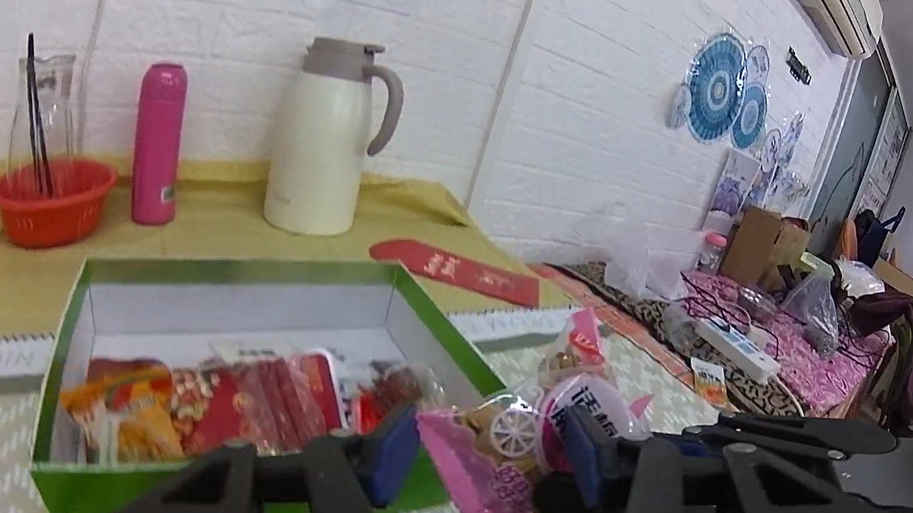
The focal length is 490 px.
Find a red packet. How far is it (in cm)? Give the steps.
Position in the image: (425, 260)
Endpoints: (374, 244), (538, 295)
Size in pixels = √((538 − 374)² + (295 − 244)²) = 172 px
Actual size ≈ 23.2 cm
Distance = focal length × actual size / size in pixels = 490 × 23.2 / 172 = 66.1 cm
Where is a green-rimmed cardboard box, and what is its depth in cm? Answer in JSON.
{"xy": [170, 310], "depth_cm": 32.3}
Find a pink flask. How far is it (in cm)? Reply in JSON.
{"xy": [163, 92], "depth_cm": 43.1}
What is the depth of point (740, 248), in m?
1.488
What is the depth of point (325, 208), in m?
0.608
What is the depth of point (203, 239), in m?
0.507
